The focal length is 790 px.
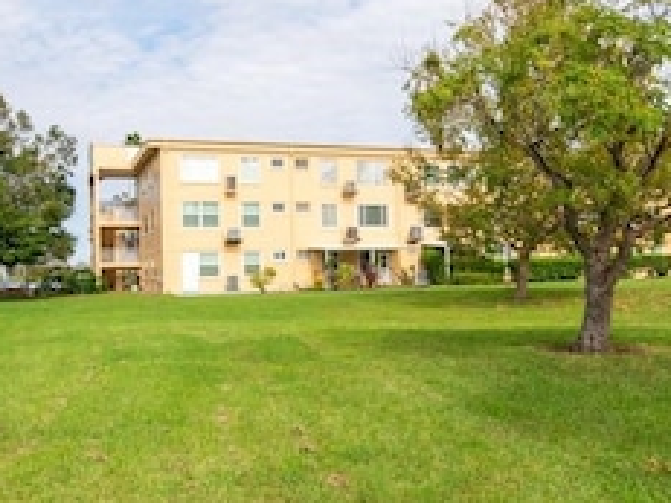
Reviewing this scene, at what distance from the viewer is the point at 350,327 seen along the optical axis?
18659 millimetres

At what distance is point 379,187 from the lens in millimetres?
48377

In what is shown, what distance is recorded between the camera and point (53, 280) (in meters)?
51.6

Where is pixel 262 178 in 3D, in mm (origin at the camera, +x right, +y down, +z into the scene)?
(-4137, -4144, 45631)

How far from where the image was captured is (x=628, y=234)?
12.3 m

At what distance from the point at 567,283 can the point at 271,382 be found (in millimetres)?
34506

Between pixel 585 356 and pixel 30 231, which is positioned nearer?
pixel 585 356

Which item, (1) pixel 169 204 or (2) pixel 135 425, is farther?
(1) pixel 169 204

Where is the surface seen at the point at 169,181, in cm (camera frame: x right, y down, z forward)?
(-905, -379, 4357)

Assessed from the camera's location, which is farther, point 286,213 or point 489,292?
point 286,213

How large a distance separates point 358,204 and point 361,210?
1.32ft

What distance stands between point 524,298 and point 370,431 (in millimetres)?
21976

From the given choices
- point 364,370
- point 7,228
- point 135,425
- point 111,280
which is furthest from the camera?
point 111,280

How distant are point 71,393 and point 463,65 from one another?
7529 millimetres

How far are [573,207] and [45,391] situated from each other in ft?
26.4

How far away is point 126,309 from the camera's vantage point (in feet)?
93.7

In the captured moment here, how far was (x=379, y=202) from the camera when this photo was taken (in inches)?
1914

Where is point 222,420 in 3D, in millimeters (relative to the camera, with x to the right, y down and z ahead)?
(-1172, 1761, 8217)

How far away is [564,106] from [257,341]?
747cm

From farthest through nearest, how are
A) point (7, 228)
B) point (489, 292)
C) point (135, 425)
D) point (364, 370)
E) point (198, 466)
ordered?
1. point (7, 228)
2. point (489, 292)
3. point (364, 370)
4. point (135, 425)
5. point (198, 466)

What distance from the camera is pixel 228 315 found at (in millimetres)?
23378

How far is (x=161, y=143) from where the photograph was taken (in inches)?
1713

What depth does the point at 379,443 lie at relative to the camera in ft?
23.0
